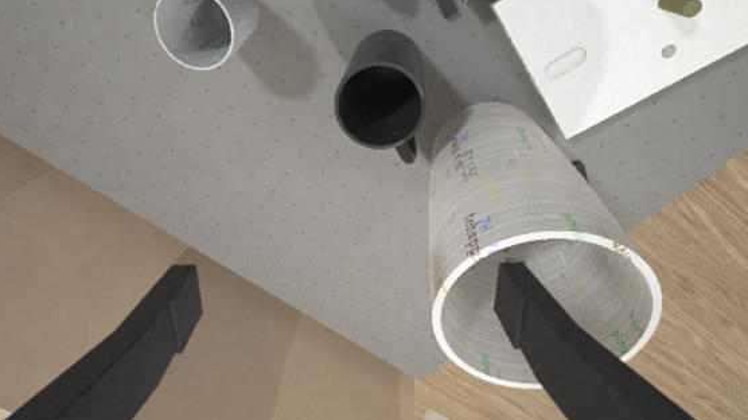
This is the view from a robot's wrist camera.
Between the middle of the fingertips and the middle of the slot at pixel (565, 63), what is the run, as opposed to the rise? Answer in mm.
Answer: approximately 148 mm
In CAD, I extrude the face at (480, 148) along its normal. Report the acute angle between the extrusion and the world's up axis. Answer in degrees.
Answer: approximately 88°
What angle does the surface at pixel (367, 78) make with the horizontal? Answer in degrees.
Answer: approximately 1°
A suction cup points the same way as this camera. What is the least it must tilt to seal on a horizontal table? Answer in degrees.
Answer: approximately 33°
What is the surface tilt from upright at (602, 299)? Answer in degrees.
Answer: approximately 1°
